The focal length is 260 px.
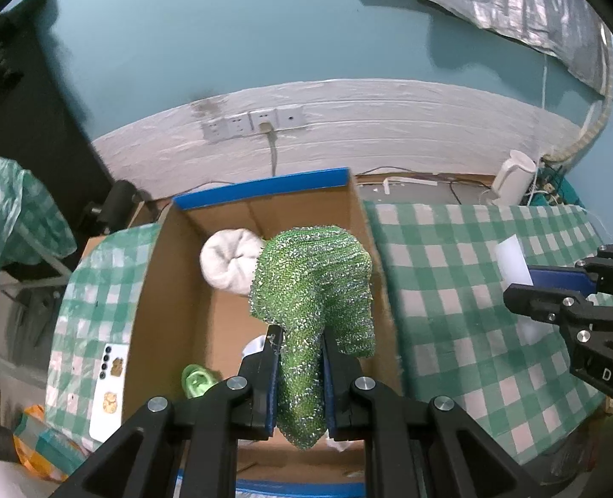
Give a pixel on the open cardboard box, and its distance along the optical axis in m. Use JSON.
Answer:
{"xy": [172, 276], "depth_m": 0.277}

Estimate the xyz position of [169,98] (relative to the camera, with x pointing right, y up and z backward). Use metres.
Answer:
(-0.431, 0.491, -0.653)

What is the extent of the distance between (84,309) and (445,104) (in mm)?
1092

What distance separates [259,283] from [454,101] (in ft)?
2.974

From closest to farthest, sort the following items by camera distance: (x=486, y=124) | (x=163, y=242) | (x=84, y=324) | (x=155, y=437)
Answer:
(x=155, y=437), (x=163, y=242), (x=84, y=324), (x=486, y=124)

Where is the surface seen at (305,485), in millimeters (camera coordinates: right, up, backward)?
(1, -162, -125)

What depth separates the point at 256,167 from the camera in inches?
35.89

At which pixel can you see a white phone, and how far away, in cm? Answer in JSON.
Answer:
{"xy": [108, 387], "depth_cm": 25.3}

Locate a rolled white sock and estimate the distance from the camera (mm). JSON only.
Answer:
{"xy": [231, 263], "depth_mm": 294}

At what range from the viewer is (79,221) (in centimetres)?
69.4

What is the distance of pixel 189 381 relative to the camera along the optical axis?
23.1 cm

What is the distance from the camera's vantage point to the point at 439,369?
9.45 inches

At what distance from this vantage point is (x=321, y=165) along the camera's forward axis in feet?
2.989

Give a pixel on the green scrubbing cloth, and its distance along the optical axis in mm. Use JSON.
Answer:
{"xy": [312, 302], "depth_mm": 99}

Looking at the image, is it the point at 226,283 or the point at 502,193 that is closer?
the point at 226,283

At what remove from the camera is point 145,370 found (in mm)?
196

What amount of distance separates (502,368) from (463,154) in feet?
2.841

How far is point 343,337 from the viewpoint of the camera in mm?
127

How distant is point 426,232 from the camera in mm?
352

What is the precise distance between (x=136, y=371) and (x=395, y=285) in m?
0.295

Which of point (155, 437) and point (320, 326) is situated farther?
point (320, 326)
